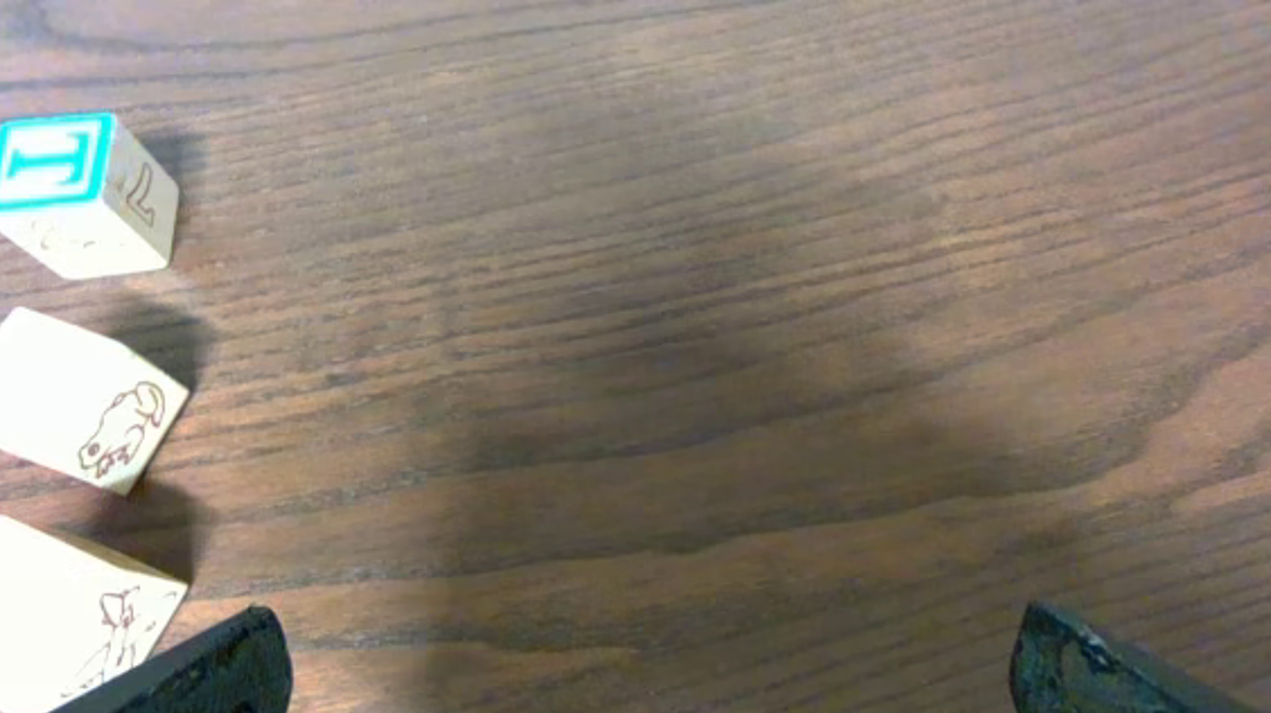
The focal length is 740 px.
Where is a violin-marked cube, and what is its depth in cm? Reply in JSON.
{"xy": [80, 190], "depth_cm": 17.8}
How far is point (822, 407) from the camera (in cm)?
19.1
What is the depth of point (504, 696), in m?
0.165
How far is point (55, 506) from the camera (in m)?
0.181
